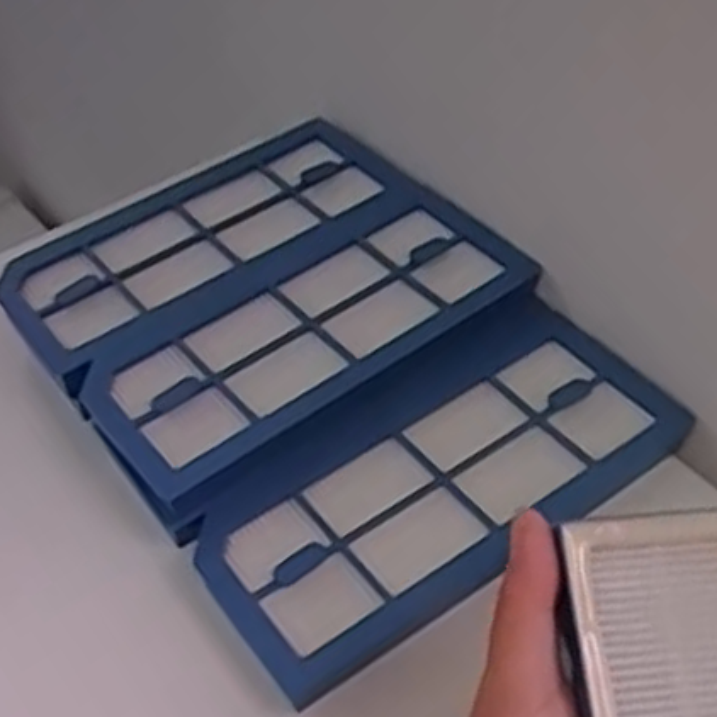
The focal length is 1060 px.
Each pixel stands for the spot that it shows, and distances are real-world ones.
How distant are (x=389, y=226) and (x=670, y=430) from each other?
0.169m

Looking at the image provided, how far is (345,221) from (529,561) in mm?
264

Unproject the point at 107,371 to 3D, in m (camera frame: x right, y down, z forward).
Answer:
(-0.110, 0.006, 0.460)

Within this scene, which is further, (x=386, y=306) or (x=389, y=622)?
(x=386, y=306)

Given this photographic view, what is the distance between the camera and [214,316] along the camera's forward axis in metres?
0.485

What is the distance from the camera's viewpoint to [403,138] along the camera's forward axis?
1.662 meters

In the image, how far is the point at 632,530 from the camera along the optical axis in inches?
12.09

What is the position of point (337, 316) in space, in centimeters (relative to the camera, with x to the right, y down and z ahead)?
(-1.0, -1.9, 48.6)

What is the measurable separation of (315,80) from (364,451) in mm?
1227

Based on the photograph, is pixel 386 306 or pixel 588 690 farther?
pixel 386 306

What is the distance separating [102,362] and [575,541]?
23.9 cm

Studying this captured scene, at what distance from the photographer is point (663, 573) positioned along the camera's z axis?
306 millimetres

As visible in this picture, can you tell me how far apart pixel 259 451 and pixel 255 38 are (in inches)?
46.45

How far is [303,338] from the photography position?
0.476 metres

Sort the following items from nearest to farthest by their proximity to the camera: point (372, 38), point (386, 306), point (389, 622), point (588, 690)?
point (588, 690), point (389, 622), point (386, 306), point (372, 38)

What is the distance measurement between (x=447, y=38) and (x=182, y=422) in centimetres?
116.0

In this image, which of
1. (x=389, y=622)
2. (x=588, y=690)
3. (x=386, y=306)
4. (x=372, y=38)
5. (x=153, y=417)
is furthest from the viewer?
(x=372, y=38)

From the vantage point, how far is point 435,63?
144.0cm

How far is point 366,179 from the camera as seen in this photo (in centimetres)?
56.6

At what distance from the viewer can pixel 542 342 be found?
49.0cm

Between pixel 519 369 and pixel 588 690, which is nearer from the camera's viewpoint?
pixel 588 690

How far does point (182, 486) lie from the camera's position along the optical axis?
1.366 ft

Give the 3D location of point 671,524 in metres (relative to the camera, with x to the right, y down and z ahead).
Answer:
(0.090, 0.048, 0.309)
